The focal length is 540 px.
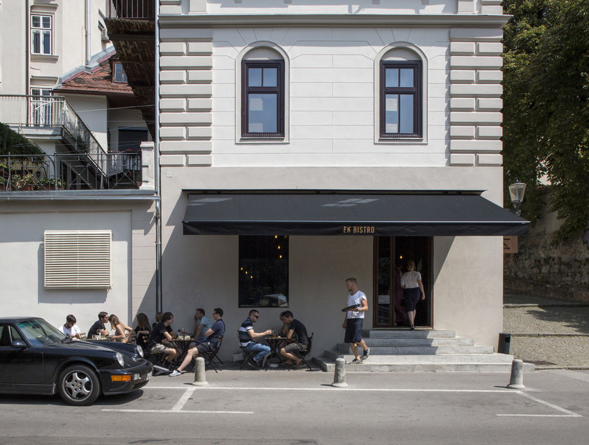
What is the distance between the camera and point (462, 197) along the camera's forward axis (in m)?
12.9

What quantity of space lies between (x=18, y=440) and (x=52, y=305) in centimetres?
652

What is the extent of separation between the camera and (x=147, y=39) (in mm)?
14148

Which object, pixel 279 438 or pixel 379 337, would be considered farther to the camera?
pixel 379 337

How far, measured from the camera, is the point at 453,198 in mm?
12812

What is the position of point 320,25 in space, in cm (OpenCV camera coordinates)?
(62, -474, 1305)

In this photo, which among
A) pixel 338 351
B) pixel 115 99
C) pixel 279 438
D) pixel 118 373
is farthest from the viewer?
pixel 115 99

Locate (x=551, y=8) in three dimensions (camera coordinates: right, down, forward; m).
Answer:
(11.07, -9.21, 23.33)

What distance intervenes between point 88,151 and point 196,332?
12176mm

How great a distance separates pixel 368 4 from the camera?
13.2 meters

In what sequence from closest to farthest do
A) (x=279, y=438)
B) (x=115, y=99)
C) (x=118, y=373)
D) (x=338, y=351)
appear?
1. (x=279, y=438)
2. (x=118, y=373)
3. (x=338, y=351)
4. (x=115, y=99)

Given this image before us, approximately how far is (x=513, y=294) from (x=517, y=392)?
1732cm

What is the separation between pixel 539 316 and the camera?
62.5ft

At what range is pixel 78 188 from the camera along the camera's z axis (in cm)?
1516

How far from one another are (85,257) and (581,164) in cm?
1771

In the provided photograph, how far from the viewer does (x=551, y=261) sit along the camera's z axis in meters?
24.8

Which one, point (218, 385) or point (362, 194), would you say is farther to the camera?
point (362, 194)

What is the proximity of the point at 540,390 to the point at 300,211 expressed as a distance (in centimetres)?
582

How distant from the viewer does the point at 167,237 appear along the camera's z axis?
42.2ft

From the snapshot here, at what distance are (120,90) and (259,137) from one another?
14530mm

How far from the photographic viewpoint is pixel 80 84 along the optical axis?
25.3 meters

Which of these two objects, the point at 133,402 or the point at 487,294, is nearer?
the point at 133,402

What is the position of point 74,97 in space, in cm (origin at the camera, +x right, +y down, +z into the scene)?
(-1011, -577, 2492)
